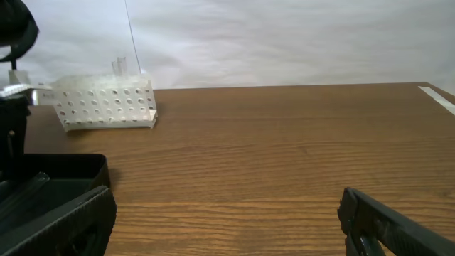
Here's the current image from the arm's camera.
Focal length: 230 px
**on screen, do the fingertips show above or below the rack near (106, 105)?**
below

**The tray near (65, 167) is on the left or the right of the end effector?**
left

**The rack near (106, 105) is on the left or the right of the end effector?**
left

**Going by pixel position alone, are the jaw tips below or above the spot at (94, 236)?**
above

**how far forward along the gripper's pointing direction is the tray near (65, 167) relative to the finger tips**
16.6 centimetres

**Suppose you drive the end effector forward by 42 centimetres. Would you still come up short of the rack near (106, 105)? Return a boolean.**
false

